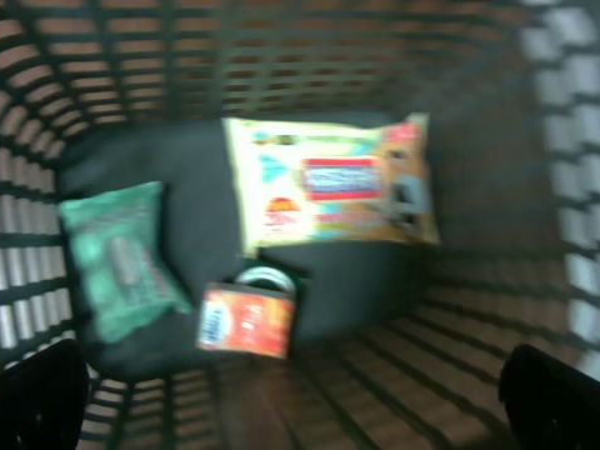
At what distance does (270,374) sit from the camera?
348 millimetres

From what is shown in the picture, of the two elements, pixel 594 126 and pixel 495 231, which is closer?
pixel 594 126

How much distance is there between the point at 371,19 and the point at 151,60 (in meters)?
0.15

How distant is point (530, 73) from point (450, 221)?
161 mm

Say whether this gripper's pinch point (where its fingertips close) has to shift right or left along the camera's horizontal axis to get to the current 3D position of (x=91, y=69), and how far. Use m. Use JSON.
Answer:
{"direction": "left", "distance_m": 0.138}

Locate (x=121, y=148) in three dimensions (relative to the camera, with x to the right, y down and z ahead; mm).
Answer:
(-165, -71, 378)

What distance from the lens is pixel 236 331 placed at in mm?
354

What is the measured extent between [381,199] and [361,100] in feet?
0.34

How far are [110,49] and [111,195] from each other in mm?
140

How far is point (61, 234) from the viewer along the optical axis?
0.35 meters

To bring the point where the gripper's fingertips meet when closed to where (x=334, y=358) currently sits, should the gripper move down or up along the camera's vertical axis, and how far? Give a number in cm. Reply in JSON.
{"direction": "down", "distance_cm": 8.8}

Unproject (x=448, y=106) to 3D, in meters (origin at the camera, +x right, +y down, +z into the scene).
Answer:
(0.145, -0.116, 0.395)

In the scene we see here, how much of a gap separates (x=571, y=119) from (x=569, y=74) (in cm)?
3.1

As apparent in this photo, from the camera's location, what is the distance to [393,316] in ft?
1.43

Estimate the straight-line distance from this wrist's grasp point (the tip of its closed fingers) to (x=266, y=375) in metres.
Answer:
0.27

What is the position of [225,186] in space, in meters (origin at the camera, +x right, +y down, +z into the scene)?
(-0.074, -0.038, 0.405)

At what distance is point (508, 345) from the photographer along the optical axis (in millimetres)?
332

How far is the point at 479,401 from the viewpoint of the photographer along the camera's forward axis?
276mm

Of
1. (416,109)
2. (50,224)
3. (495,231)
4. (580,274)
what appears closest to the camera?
(580,274)

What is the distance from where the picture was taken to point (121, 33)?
23.8cm

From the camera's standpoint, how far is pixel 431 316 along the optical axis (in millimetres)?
414

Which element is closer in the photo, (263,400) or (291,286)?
(263,400)

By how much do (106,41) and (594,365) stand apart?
1.246 ft

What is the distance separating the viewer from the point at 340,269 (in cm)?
43.0

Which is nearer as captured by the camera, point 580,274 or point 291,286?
point 580,274

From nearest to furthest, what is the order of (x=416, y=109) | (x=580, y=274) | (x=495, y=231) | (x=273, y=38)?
(x=273, y=38), (x=580, y=274), (x=495, y=231), (x=416, y=109)

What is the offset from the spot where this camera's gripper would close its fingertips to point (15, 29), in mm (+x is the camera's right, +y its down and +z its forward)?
(-152, -138, 121)
